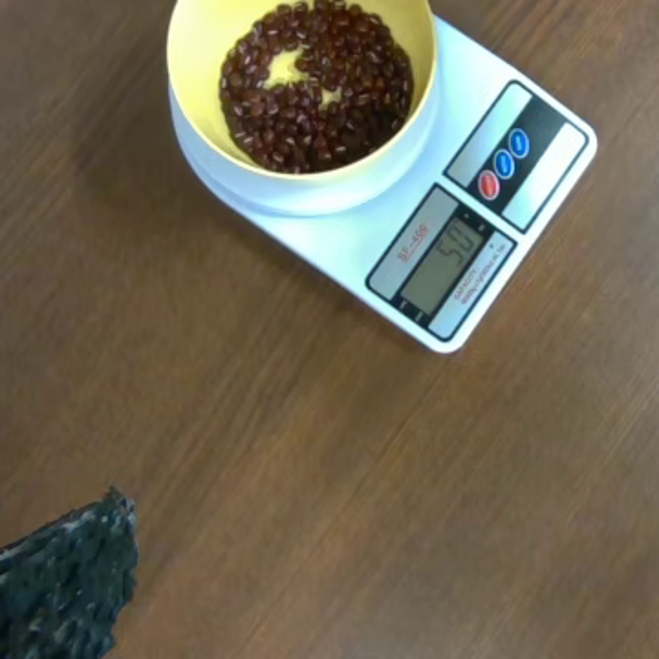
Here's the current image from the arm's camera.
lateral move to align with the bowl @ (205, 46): 4.0 inches to the left
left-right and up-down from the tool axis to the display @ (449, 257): 0.6 inches to the right, 1.3 inches down
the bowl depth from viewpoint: 11.1 inches
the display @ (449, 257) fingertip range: 9.3 inches
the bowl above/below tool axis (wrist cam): 2.7 inches up
